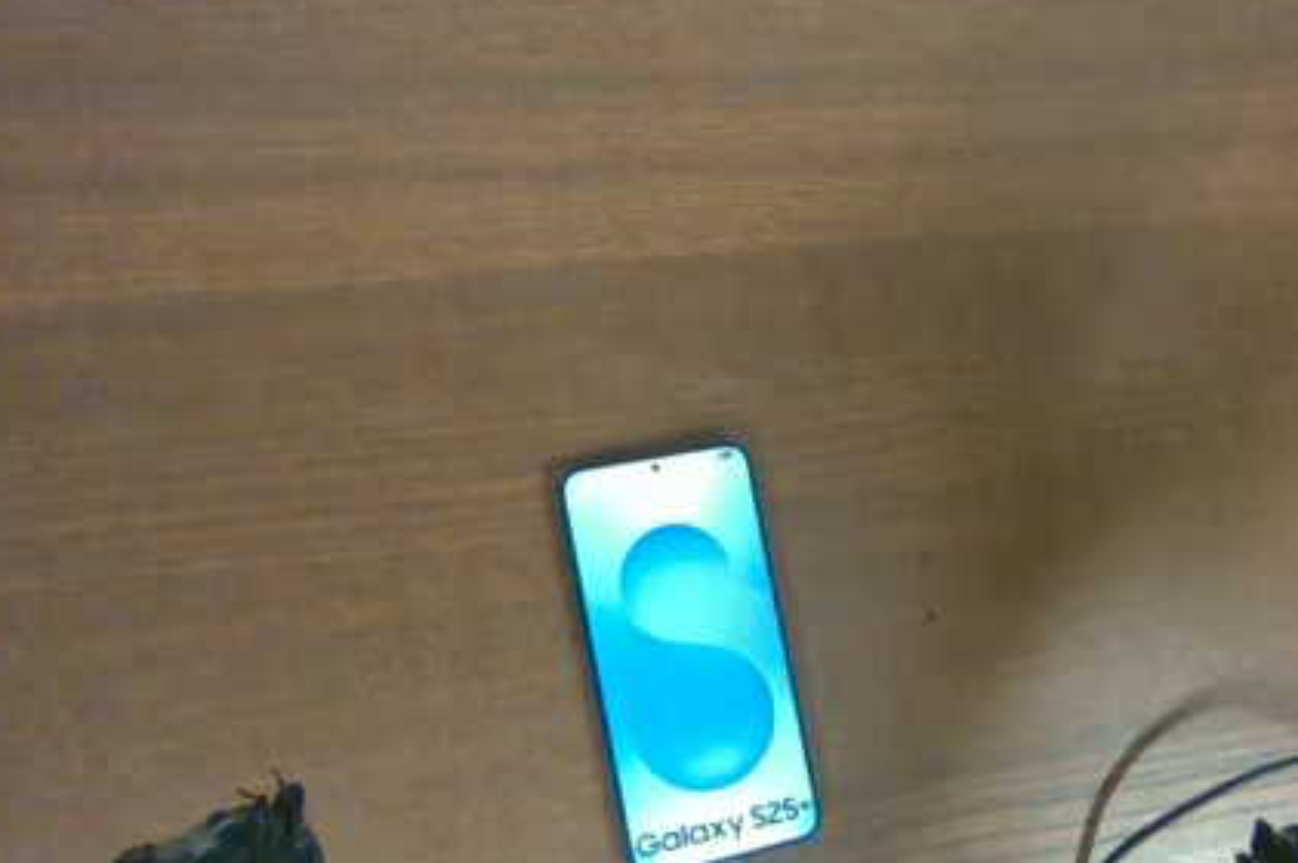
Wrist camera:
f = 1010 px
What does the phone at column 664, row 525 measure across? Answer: Approximately 7.3 centimeters.
